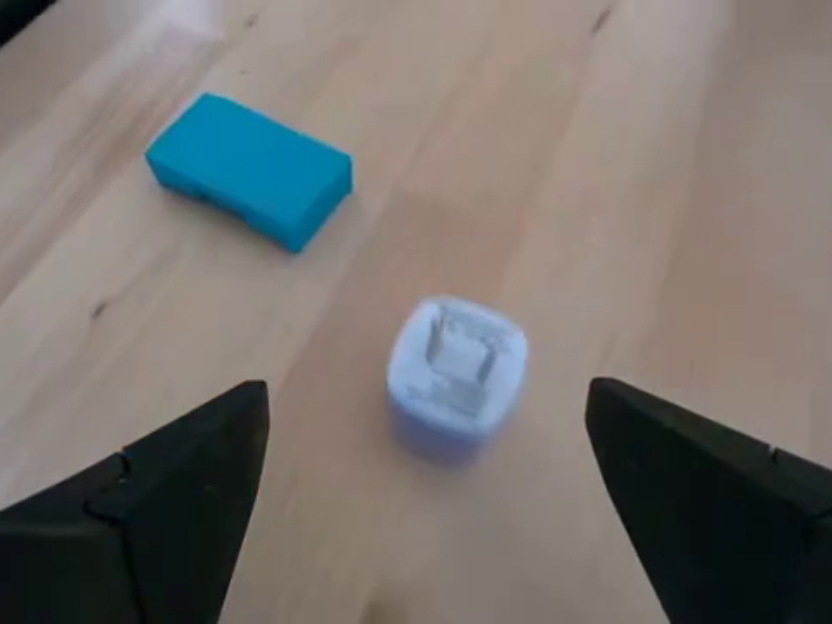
If crop_x is updated from the teal block at (x=250, y=169)'s center x to the pale lilac cube at (x=460, y=377)'s center x, does the crop move toward the left or right?
Options: left | right
Answer: right
Told to pick the object farther left in the photo, which should the robot choose: the pale lilac cube at (x=460, y=377) or the teal block at (x=250, y=169)?
Options: the teal block | the pale lilac cube
Answer: the teal block
